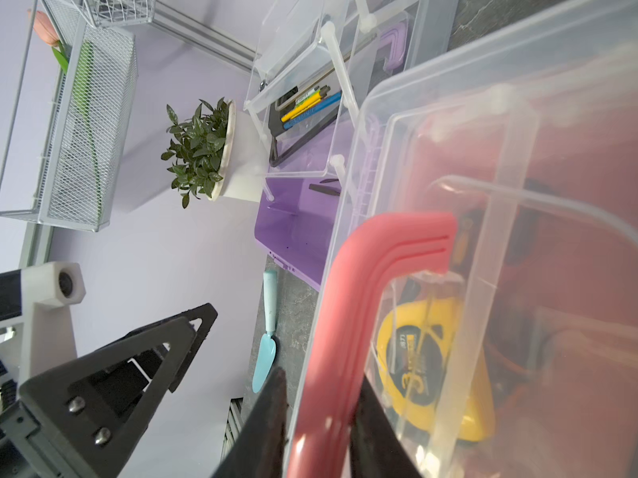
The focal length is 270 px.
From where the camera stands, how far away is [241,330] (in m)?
0.682

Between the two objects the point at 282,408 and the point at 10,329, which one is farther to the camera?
the point at 10,329

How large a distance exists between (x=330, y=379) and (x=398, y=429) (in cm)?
11.4

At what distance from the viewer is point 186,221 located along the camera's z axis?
0.589m

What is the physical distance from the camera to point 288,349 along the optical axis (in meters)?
0.437

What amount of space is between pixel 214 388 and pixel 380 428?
0.723 metres

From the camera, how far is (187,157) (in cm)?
43.2

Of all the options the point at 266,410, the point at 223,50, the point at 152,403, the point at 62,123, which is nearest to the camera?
the point at 266,410

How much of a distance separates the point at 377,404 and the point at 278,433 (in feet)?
0.093

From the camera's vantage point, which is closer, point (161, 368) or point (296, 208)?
point (161, 368)

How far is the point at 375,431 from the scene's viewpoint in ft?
0.221

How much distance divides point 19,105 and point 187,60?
292 mm

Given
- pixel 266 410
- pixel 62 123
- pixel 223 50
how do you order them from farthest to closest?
pixel 223 50 > pixel 62 123 > pixel 266 410

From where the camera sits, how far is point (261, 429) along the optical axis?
67 millimetres

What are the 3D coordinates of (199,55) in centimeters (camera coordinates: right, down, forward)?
(-25.5, -36.7, 55.9)

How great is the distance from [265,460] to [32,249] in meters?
0.639

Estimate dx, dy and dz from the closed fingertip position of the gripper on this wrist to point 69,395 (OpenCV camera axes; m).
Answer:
(-0.131, 0.029, 0.045)

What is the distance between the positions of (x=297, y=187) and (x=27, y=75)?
490 millimetres

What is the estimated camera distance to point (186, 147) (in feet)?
1.410

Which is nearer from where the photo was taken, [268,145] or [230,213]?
[268,145]

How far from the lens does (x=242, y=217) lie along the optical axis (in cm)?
64.8

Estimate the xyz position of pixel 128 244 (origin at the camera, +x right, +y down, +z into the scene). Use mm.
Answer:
(-393, 10, 544)

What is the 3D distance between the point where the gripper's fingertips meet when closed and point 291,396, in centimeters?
36.0

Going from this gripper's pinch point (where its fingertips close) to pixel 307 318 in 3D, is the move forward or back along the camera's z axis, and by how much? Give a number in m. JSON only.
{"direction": "forward", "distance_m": 0.301}

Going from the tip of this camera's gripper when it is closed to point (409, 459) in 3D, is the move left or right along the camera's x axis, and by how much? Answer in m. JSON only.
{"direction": "right", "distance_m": 0.022}

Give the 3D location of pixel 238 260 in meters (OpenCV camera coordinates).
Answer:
(-0.199, 0.049, 0.657)

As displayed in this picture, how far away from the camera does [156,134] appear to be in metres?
0.542
